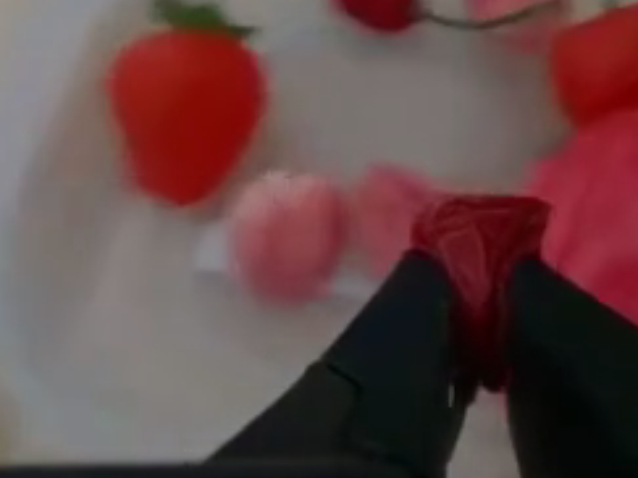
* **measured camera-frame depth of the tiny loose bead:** No tiny loose bead in view.
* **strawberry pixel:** (185, 103)
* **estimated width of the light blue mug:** Can't see any light blue mug.
